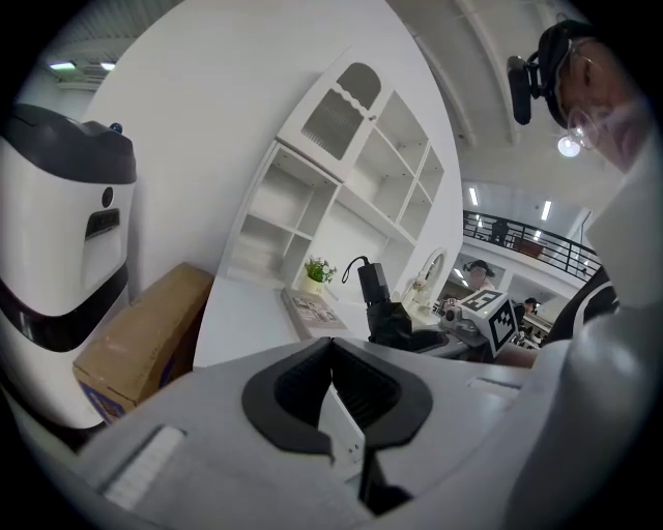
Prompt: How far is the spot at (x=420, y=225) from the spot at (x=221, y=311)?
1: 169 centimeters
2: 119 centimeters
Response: 2

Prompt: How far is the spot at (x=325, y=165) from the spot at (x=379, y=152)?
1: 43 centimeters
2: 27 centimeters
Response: 1

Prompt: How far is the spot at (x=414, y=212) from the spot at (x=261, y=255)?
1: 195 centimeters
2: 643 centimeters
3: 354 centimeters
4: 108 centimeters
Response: 4

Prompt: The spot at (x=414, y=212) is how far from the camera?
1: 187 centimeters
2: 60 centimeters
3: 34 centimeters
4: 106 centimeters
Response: 4

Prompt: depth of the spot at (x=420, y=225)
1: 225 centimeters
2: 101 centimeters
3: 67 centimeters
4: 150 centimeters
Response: 2

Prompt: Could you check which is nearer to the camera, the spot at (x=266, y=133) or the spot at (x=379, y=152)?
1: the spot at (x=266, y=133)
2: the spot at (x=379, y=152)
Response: 1

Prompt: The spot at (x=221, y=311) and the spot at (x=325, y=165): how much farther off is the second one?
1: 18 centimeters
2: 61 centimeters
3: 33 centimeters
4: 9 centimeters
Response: 1

